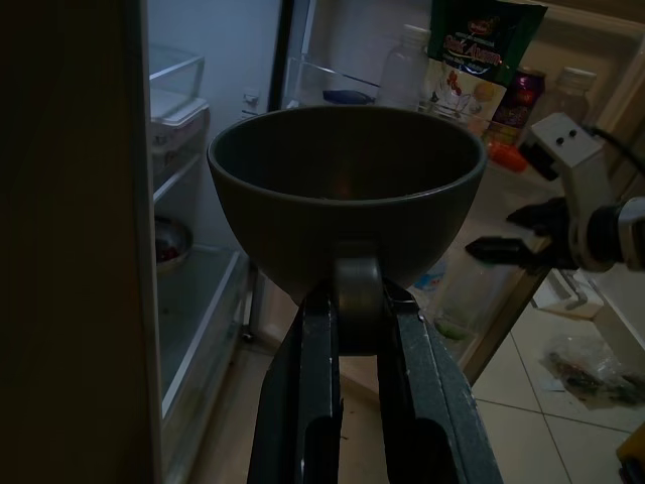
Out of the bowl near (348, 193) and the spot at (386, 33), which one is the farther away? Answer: The spot at (386, 33) is deeper.
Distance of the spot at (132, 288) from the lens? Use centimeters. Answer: Somewhere near 29.8 cm.
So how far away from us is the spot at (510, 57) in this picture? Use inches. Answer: It's about 18.8 in away.
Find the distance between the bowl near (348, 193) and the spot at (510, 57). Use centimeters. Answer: It comes to 40.5 cm.
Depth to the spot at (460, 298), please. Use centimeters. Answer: 67.6 cm from the camera.
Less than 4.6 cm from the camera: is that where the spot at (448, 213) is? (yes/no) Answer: No
